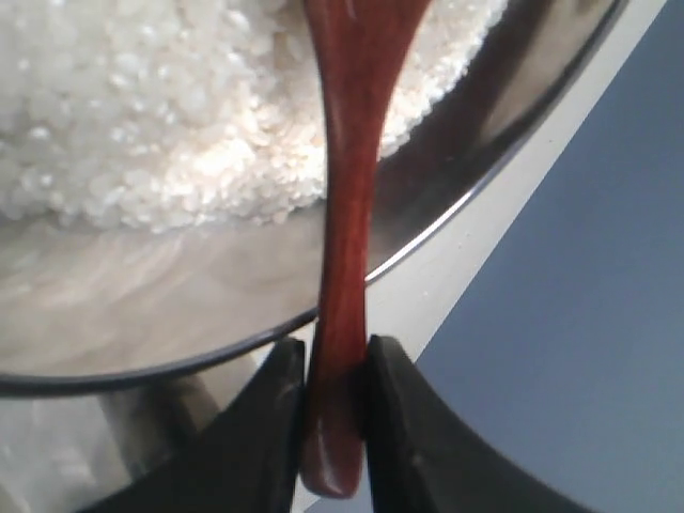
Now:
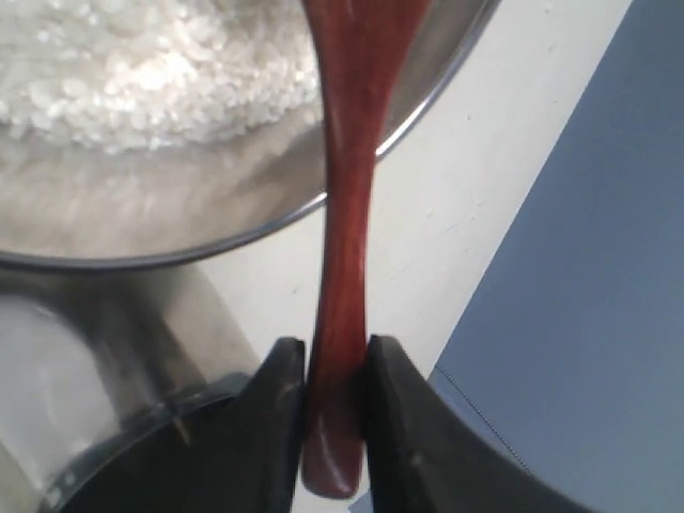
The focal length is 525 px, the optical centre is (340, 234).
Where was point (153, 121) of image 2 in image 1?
[203, 201]
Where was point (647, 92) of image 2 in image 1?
[635, 137]
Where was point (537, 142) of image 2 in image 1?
[527, 176]
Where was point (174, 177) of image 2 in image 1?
[218, 257]
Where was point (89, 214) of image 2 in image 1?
[139, 309]
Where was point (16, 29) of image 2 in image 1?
[90, 130]
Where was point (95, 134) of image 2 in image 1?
[144, 215]
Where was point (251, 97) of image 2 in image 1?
[302, 174]
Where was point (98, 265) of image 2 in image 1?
[153, 374]
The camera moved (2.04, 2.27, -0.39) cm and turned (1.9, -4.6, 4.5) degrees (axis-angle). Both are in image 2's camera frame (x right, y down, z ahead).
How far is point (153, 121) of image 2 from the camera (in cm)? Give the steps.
Same point in image 1: (203, 201)
Lens distortion: small
Without the rotation = (203, 201) rotated by (-1.9, 4.6, -4.5) degrees = (246, 228)
Shift in y = 228 - 121 = 107 px
Pixels from centre = 228 - 234 = -6 px
Depth = (focal length * move down - pixels from centre * move ahead) / shift = (525 * 2.27 - (-6) * (-0.39)) / 107 = (1191.75 - 2.34) / 107 = 1189.41 / 107 = 11.1 cm
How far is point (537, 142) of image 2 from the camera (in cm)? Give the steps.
Same point in image 1: (527, 176)
Lens distortion: small
Without the rotation = (527, 176) rotated by (-1.9, 4.6, -4.5) degrees = (571, 175)
Shift in x = 571 - 537 = 34 px
Pixels from centre = 571 - 340 = 231 px
Depth = (focal length * move right - pixels from centre * move ahead) / shift = (525 * 2.04 - 231 * (-0.39)) / 34 = (1071 - (-90.09)) / 34 = 1161.09 / 34 = 34.1 cm
